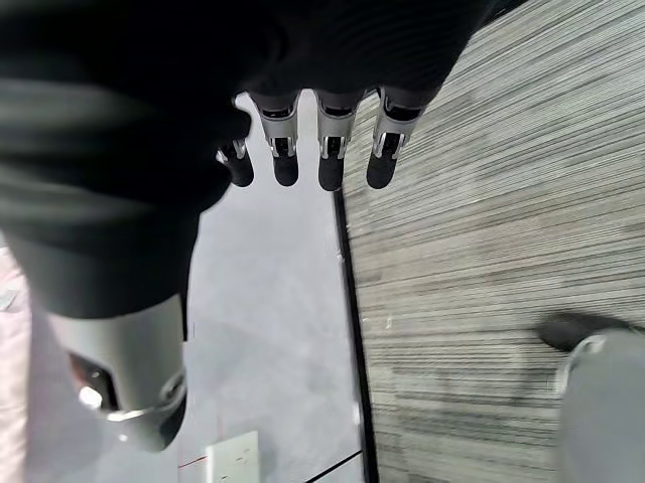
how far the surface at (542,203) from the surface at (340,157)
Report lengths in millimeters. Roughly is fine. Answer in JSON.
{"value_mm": 609}

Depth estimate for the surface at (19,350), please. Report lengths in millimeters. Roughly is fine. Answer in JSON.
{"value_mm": 290}

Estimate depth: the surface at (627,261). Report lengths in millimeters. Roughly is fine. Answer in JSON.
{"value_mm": 518}

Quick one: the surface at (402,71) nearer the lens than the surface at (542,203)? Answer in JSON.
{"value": true}

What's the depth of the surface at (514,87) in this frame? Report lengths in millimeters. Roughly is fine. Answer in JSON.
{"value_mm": 677}

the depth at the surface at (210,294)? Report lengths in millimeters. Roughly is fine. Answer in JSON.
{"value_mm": 518}

